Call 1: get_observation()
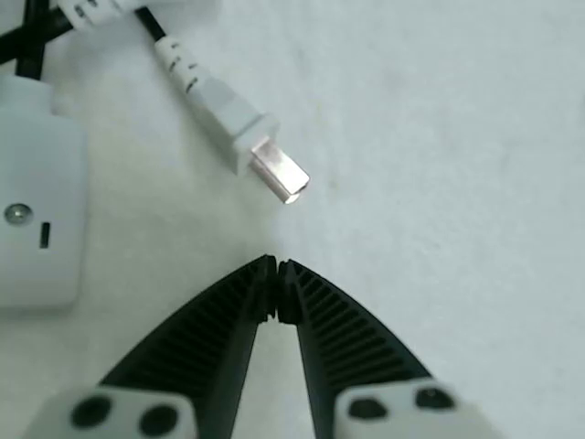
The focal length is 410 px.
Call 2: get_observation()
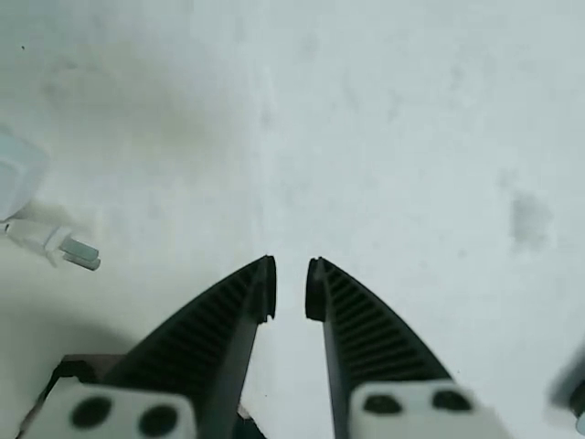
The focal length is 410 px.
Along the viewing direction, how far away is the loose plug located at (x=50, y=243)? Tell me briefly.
17.4 centimetres.
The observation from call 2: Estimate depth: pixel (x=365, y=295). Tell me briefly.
About 11.4 centimetres from the camera.
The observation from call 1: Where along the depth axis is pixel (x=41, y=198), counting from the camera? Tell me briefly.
Somewhere near 9.7 centimetres.
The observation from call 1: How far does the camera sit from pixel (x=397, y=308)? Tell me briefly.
Looks like 13.2 centimetres.
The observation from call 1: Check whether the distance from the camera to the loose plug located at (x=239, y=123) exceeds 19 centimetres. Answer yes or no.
No.
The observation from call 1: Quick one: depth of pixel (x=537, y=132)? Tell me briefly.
Estimated at 12.4 centimetres.
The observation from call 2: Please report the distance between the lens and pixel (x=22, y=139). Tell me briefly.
About 17.8 centimetres from the camera.
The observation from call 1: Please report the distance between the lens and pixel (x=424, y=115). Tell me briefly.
Depth: 12.1 centimetres.
